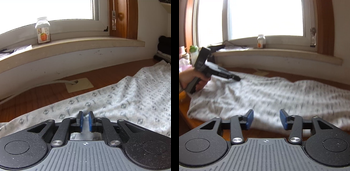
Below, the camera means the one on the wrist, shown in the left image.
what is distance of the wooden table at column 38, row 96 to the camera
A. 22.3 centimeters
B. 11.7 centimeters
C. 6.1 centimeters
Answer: A.
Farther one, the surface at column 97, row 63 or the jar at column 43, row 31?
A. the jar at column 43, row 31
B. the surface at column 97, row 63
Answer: B.
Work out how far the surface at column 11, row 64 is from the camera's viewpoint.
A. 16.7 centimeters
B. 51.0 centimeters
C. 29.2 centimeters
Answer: A.
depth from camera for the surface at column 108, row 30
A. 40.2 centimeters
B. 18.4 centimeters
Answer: A.
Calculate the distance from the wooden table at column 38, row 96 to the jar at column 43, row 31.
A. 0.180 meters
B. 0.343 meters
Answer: A.
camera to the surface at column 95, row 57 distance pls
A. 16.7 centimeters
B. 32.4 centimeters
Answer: B.
